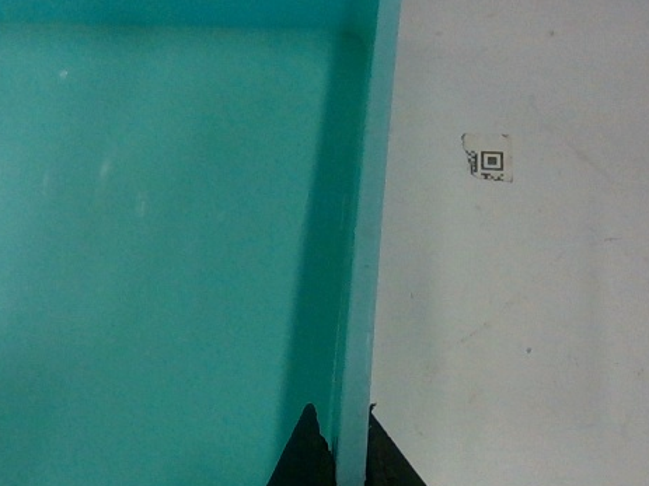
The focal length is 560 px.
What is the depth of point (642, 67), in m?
0.214
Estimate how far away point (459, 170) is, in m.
0.207
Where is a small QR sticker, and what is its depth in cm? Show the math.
Position in the image: (488, 153)
Endpoints: (467, 157), (510, 157)
Span in the image = 510 − 467 = 43 px
Real span ≈ 1.6 cm
Distance from the camera = focal length × real span ÷ span in the image = 560 × 1.6 ÷ 43 = 20.8 cm
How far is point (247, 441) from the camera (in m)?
0.179
